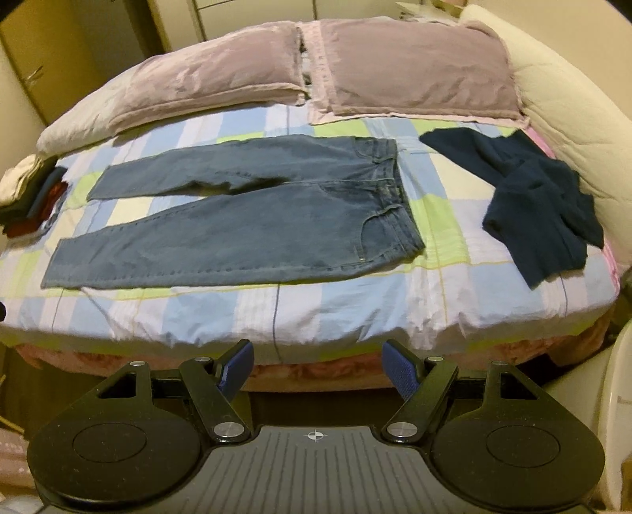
<question>how far is the spot at (x=424, y=344) from the spot at (x=558, y=294) in real life
Tell me briefly.</question>
<answer>Somewhere around 28.9 cm.</answer>
<question>Is the spot at (x=423, y=190) farther from the camera than the spot at (x=389, y=278), or is it the other way around? Answer in a sentence.</question>
<answer>The spot at (x=423, y=190) is the farther one.</answer>
<question>Which is further into the scene, the spot at (x=90, y=302) or the spot at (x=424, y=344)? Tell me briefly.</question>
<answer>The spot at (x=90, y=302).</answer>
<question>Which one is deeper in the image, the spot at (x=435, y=57) or the spot at (x=558, y=294)? Tell me briefly.</question>
<answer>Farther: the spot at (x=435, y=57)</answer>
<question>the depth at the spot at (x=547, y=335)? Tell me briefly.</question>
<answer>44.1 cm or so.</answer>
<question>I'm wondering how far the spot at (x=389, y=278) is from the spot at (x=547, y=335). Tell me briefly.</question>
<answer>Around 36.1 cm.</answer>
